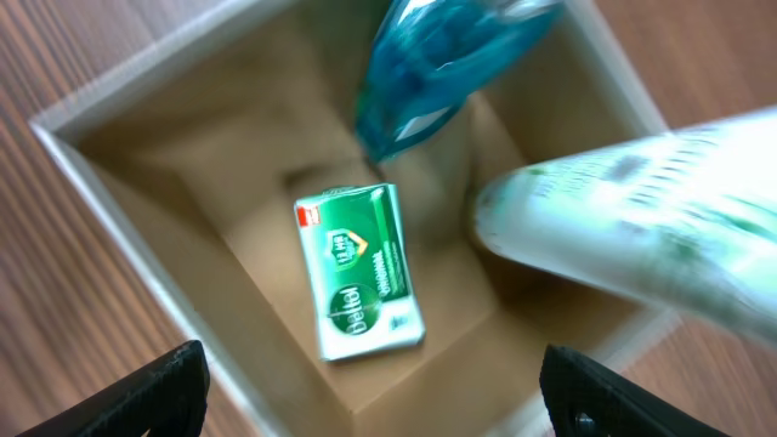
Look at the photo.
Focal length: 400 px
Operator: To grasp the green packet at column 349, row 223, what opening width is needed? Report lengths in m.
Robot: 0.052 m
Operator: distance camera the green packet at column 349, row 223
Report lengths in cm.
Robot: 21.0 cm
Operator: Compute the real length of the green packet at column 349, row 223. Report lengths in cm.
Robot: 8.8 cm
